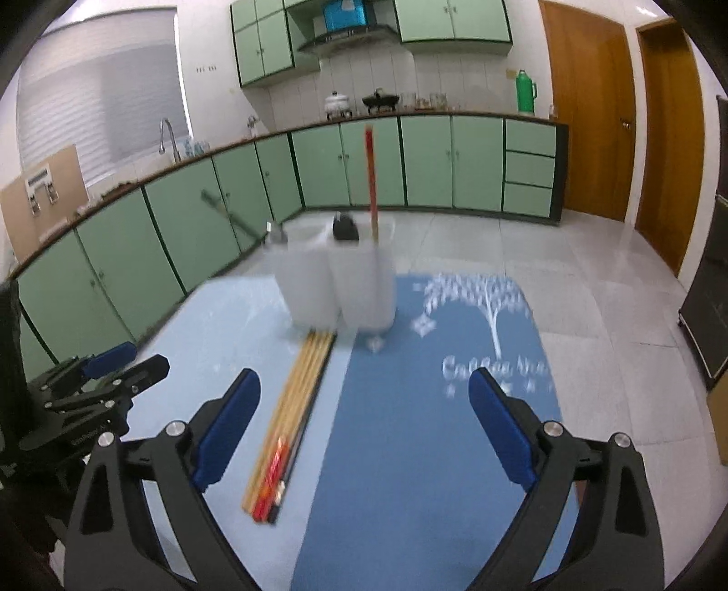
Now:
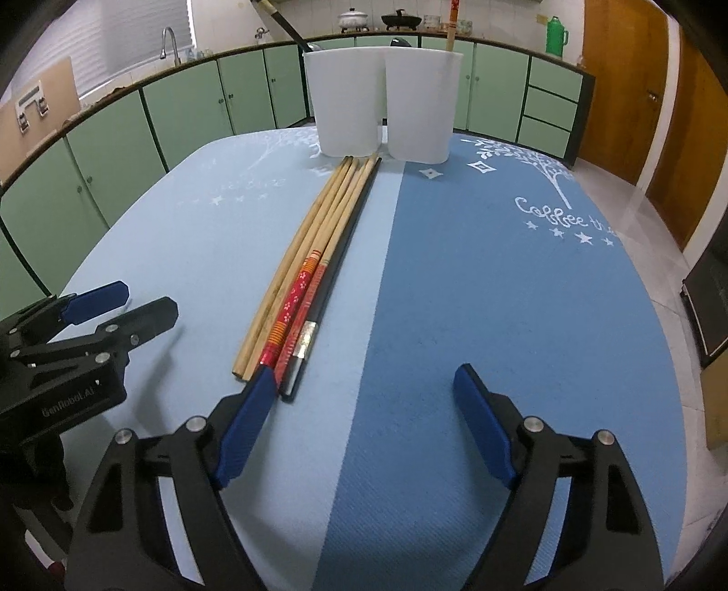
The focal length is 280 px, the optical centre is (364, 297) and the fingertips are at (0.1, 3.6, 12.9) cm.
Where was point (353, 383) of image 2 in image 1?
[305, 517]
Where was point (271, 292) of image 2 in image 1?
[259, 461]
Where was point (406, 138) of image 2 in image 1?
[355, 313]
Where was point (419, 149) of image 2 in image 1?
[366, 321]
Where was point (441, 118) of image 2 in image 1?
[378, 299]
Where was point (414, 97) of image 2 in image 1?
[354, 286]
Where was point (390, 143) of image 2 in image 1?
[344, 312]
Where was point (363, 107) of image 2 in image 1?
[317, 292]
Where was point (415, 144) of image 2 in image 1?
[362, 318]
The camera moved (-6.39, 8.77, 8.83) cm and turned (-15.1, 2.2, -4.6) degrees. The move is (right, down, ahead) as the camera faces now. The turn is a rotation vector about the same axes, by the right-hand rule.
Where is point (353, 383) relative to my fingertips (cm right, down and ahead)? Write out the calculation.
In image 1: (305, 517)
Lens distortion: too large to triangulate
Estimated depth ≈ 12.2 cm
Right of the camera ≈ -0.5 cm
Down from the camera ≈ 3.9 cm
Offset = (right, down, depth) - fingertips = (-0.5, 3.9, 12.2) - (0.1, 3.6, 12.9) = (-0.6, 0.3, -0.7) cm
Would the fingertips close on that exact spot? yes
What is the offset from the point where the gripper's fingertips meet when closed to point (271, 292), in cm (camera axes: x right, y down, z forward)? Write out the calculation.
In image 1: (259, 461)
Lens distortion: too large to triangulate
Estimated depth ≈ 15.1 cm
Right of the camera ≈ -5.2 cm
Down from the camera ≈ -0.3 cm
Offset = (right, down, depth) - fingertips = (-5.2, -0.3, 15.1) - (0.1, 3.6, 12.9) = (-5.3, -3.9, 2.2) cm
Would the fingertips close on that exact spot? no
